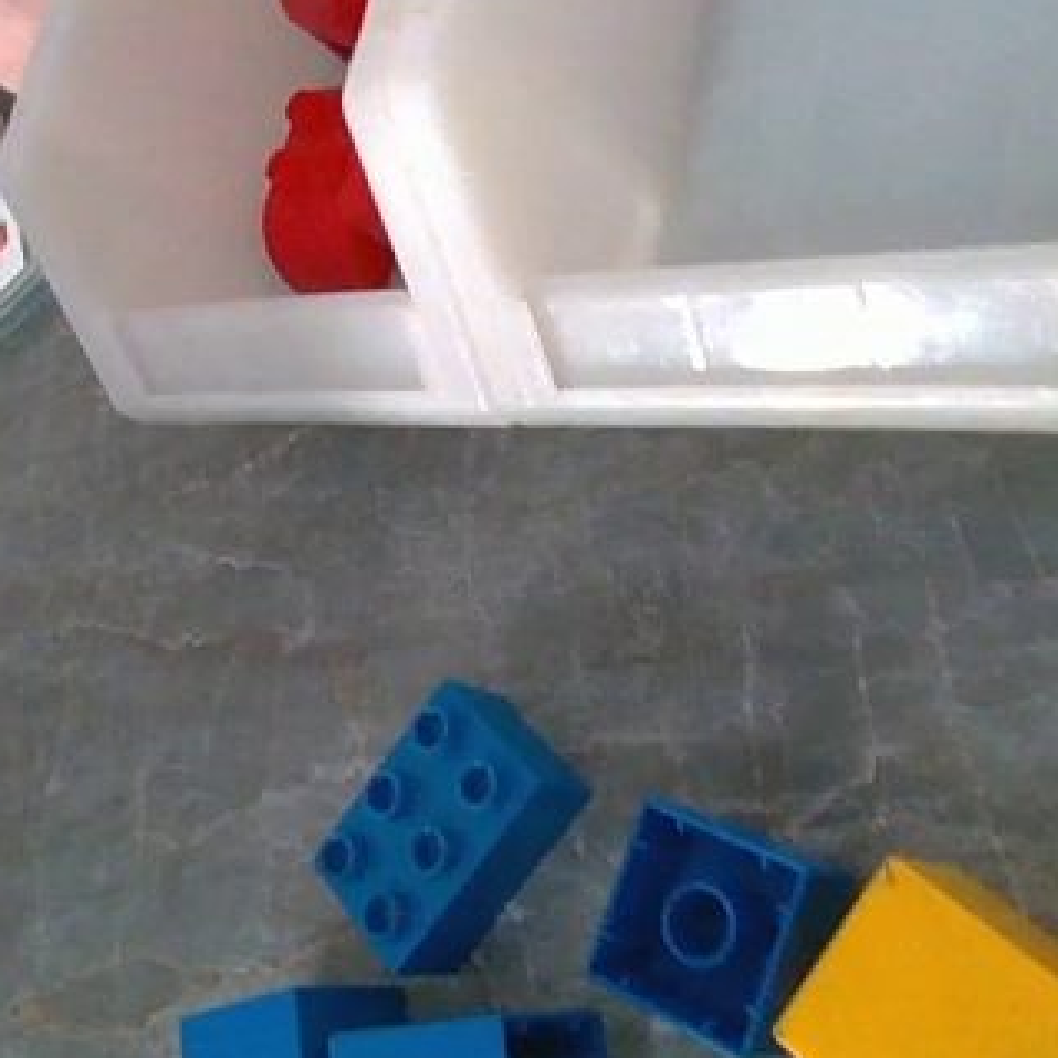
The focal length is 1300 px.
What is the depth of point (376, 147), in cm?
22.4
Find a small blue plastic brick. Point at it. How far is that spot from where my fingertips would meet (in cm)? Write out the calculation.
Where the fingertips would meet: at (519, 1020), depth ≈ 9.3 cm
Small blue plastic brick: at (446, 834), depth ≈ 24.2 cm
Forward = object depth - fingertip depth = 24.2 - 9.3 = 14.9 cm
Right of the fingertips ≈ -1.3 cm
Down from the fingertips ≈ 2.1 cm
Total distance = √(forward² + right² + down²) = √(14.9² + (-1.3)² + 2.1²) = 15.1 cm
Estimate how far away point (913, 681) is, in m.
0.220
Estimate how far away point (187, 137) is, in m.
0.320
